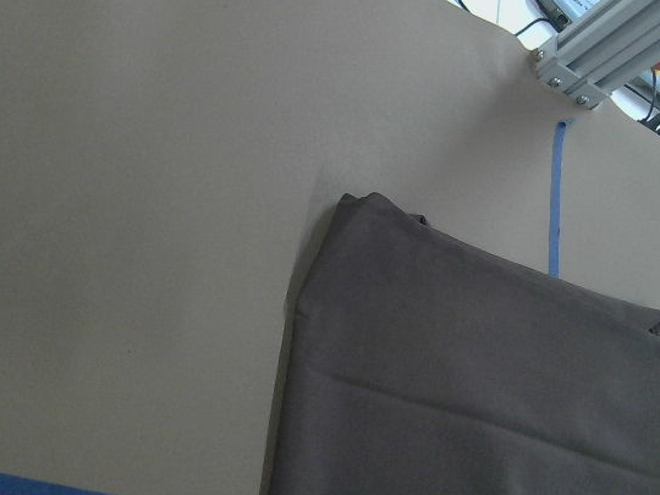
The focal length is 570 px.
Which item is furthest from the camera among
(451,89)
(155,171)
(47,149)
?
(451,89)

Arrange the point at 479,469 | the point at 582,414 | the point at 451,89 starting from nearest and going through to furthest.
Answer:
the point at 479,469 < the point at 582,414 < the point at 451,89

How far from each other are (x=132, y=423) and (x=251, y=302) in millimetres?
82

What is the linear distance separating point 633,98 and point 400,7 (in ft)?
1.40

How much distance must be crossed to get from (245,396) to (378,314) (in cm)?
9.3

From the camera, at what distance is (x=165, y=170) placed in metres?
0.31

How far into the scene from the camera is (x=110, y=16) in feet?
1.06

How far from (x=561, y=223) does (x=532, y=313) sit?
0.09 metres

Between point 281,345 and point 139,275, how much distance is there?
80mm

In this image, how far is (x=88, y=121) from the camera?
297 millimetres

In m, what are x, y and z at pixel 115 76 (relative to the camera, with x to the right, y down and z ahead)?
(-0.115, -0.092, 0.311)

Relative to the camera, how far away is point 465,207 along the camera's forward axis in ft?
1.29

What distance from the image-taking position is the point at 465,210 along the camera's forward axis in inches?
15.48

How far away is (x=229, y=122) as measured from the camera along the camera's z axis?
0.33 meters

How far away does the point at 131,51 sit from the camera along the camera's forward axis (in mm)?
321

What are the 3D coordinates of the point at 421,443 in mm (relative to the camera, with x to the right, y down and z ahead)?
(52, 111, 318)

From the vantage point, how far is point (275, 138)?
1.127 feet

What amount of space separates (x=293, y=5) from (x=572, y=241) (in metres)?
0.27

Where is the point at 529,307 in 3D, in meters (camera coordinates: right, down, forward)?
(0.139, 0.042, 0.391)

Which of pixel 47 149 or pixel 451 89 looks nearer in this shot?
pixel 47 149

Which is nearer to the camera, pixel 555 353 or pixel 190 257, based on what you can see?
pixel 190 257

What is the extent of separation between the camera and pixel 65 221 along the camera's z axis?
27.5 centimetres
